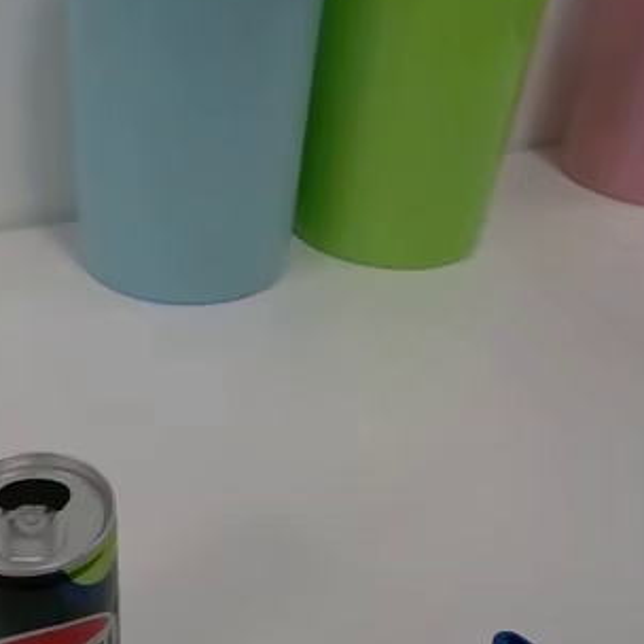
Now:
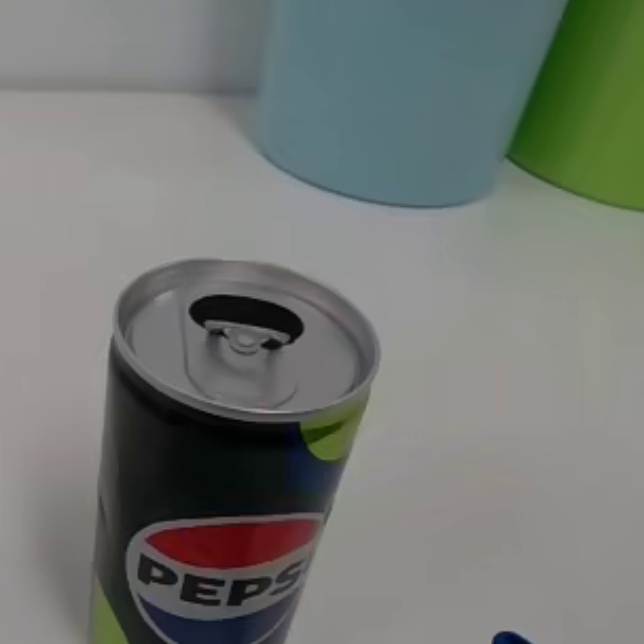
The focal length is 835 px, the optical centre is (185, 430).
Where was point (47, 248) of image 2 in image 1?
out of view
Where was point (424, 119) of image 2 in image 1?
[208, 234]
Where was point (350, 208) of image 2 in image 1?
[165, 311]
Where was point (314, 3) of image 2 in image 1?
[101, 159]
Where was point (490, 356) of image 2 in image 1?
[275, 429]
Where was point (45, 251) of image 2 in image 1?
out of view
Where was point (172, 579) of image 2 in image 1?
out of view
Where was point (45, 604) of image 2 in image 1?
out of view
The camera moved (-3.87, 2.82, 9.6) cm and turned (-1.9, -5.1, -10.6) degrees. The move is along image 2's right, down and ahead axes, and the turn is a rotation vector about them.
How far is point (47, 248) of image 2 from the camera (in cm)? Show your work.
Same point in image 1: out of view, so can't triangulate
Estimated depth ≈ 38.1 cm
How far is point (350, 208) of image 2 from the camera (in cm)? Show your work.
Same point in image 1: (165, 311)
Lens distortion: small
Corrected for the turn = (165, 311) rotated by (1.9, 5.1, 10.6) degrees = (264, 288)
Shift in x = 264 - 350 = -86 px
Pixels from centre = 264 - 185 = 79 px
Depth = (focal length × move right - pixels from centre × move ahead) / shift = (835 × (-3.87) - 79 × 9.6) / (-86) = (-3231.45 - 758.4) / (-86) = -3989.85 / (-86) = 46.4 cm
